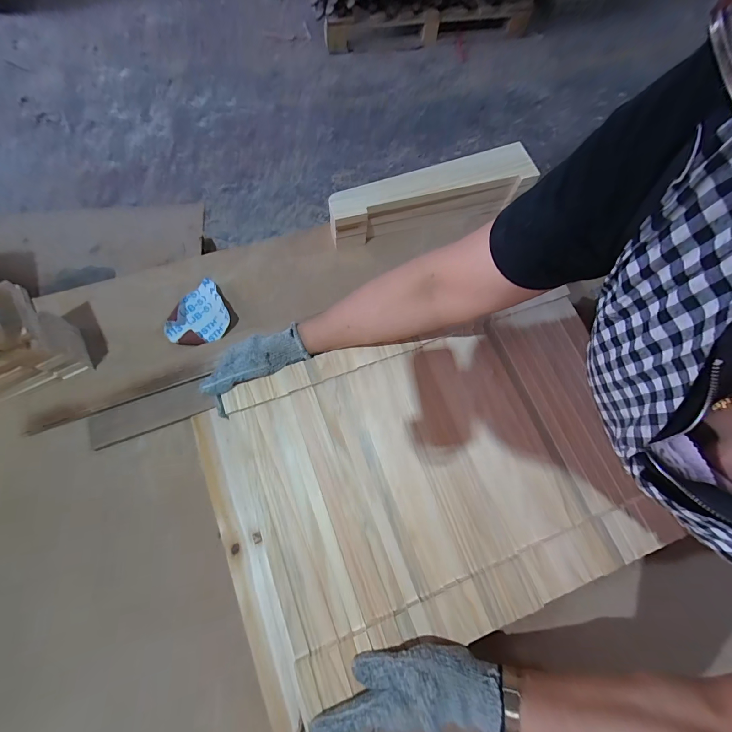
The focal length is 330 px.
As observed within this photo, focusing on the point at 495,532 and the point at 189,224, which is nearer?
the point at 495,532

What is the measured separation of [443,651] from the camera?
320mm

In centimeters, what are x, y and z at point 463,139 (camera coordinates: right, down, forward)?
(53.8, -125.0, 182.0)

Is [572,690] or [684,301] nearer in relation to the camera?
[684,301]

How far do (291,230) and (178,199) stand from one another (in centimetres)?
52.4

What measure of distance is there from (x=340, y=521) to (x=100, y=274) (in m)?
0.95

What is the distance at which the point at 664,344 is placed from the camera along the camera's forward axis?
21.3 centimetres

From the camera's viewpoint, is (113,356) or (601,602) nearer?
(601,602)

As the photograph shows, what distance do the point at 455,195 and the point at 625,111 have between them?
352 millimetres

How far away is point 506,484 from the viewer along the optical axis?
1.305ft

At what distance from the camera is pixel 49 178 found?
4.702 feet

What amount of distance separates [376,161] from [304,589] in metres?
1.86

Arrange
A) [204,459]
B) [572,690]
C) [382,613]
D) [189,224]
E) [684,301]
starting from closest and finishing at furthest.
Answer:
1. [684,301]
2. [572,690]
3. [382,613]
4. [204,459]
5. [189,224]

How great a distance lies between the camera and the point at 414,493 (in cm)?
39.0

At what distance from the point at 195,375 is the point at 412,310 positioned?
12.72 inches

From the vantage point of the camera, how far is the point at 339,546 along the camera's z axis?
37.7 centimetres

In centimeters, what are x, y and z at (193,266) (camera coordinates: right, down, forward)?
(-28.1, -16.3, 53.9)

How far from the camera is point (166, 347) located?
1.625 ft

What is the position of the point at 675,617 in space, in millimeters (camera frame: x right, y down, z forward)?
(362, 295, 387)

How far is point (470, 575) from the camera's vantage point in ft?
1.19

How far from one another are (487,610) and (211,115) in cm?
234.2

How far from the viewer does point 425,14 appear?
6.249 feet

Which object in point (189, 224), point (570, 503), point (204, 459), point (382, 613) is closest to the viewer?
point (382, 613)
